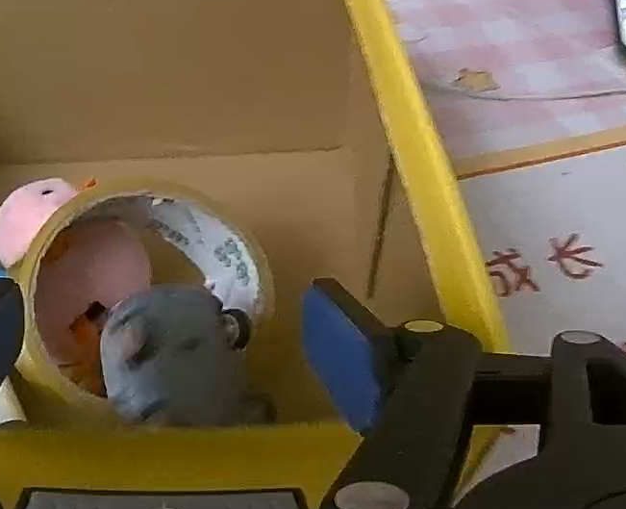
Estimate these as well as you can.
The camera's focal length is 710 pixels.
Taking the spot at pixel (174, 16) as the reference, how far behind it is the spot at pixel (232, 199) in depth, in millimeters?
52
Which is the more distant of the spot at pixel (534, 39) and the spot at pixel (81, 168)?
spot at pixel (534, 39)
What's the as-the-crow-flies distance from the spot at pixel (237, 126) to the spot at pixel (81, 168), in millimeters?
86
Tell me how far into the scene the spot at pixel (51, 84) sits, measured from the camera. (Unit: millimeters)
325
